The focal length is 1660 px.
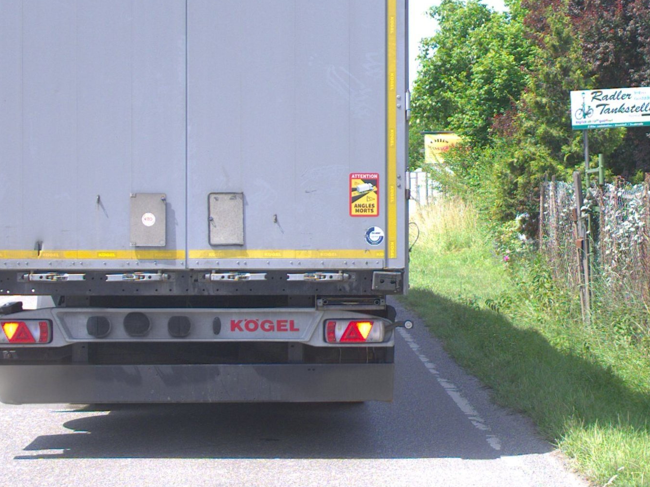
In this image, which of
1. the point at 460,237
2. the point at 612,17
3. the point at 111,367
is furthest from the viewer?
the point at 460,237

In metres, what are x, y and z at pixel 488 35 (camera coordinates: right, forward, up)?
(5.47, 55.34, 6.90)

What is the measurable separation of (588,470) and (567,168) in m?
15.1

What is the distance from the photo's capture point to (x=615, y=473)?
8661mm

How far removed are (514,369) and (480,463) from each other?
434 centimetres

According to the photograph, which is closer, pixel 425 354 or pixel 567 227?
pixel 425 354

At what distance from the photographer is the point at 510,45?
4892cm

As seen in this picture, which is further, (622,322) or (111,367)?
(622,322)

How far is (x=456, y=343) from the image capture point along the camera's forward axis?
17.3 m

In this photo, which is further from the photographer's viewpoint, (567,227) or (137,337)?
(567,227)

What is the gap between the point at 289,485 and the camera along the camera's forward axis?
8917 millimetres

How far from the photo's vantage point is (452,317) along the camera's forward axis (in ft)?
66.7

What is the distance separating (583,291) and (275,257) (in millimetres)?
11320

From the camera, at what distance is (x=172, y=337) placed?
9.55m

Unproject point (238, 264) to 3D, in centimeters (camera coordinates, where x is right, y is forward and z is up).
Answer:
(-49, 936, -12)

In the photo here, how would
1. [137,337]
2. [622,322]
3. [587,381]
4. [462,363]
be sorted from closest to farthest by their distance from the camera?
[137,337] < [587,381] < [462,363] < [622,322]

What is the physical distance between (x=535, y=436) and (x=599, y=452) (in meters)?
1.53

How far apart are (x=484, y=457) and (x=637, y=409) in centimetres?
293

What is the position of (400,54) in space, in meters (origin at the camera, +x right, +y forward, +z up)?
(0.43, 9.41, 1.06)

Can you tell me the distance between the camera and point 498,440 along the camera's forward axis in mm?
10631

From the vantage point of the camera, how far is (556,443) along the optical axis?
10.2m

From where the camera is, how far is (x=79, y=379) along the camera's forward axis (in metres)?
9.61

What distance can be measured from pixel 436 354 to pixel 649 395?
3448 millimetres
